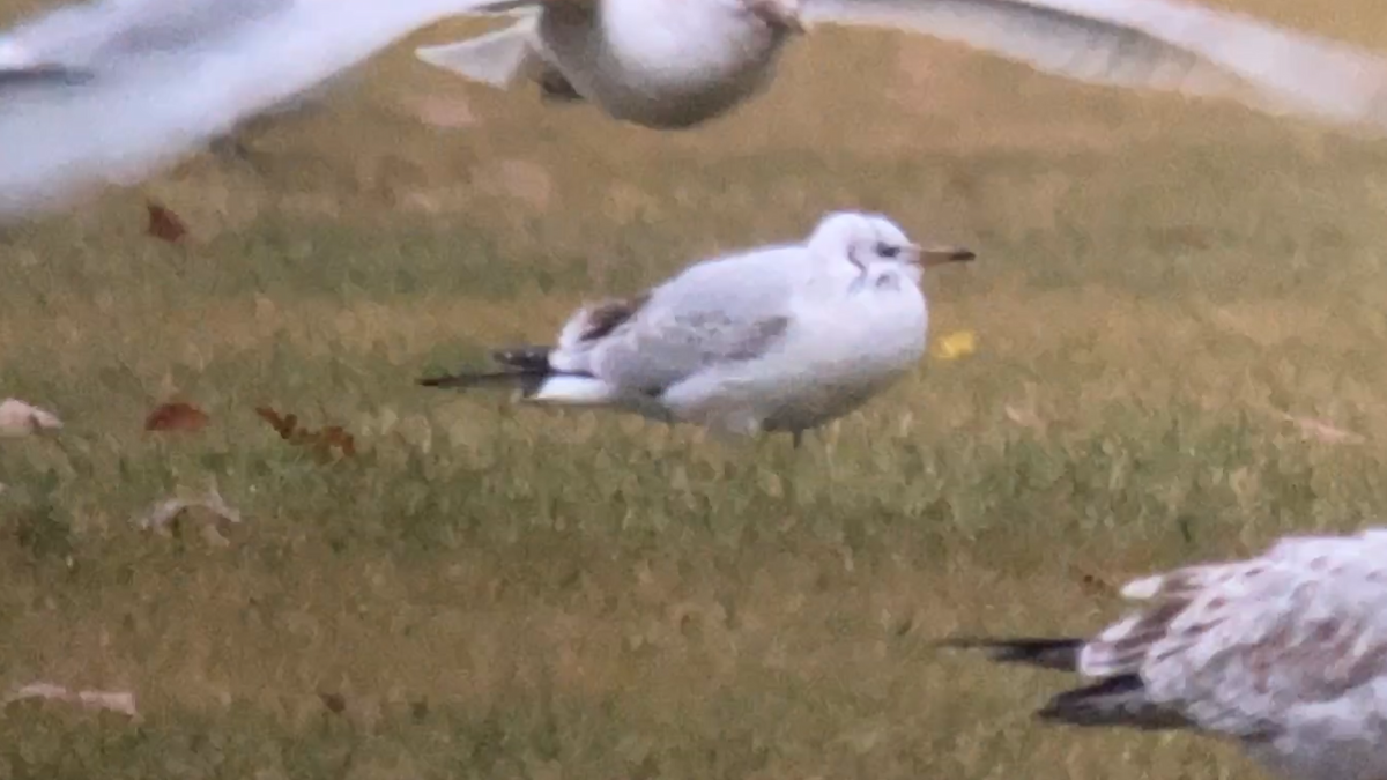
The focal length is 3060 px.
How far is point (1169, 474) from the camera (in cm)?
198.2
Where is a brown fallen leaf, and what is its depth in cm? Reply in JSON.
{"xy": [187, 504], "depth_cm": 199.4}
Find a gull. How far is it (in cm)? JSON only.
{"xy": [744, 336], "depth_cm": 197.2}
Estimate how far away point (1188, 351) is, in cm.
197.9
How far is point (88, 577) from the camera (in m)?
1.99
